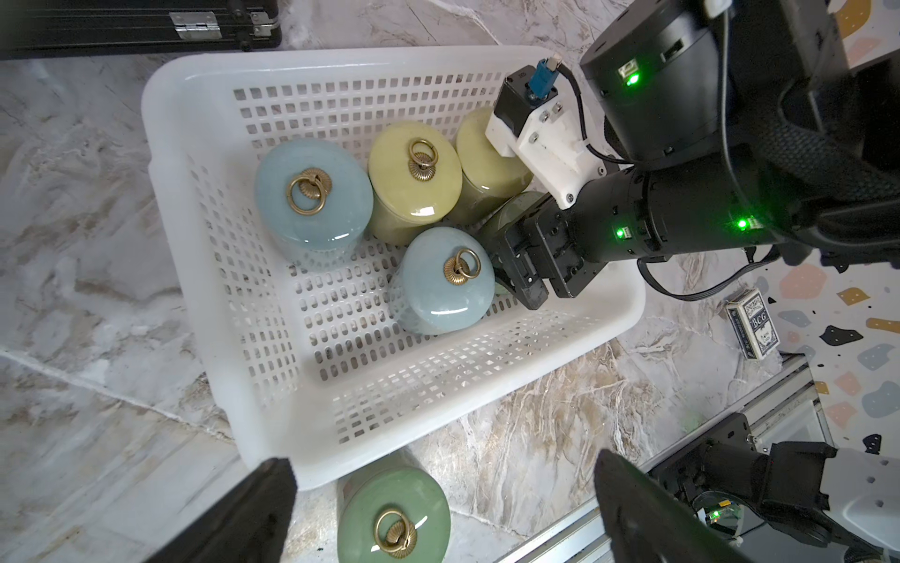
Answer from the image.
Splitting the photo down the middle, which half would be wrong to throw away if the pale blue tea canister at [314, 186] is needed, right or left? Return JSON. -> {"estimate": "left"}
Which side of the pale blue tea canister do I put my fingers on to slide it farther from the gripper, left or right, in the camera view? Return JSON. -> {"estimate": "right"}
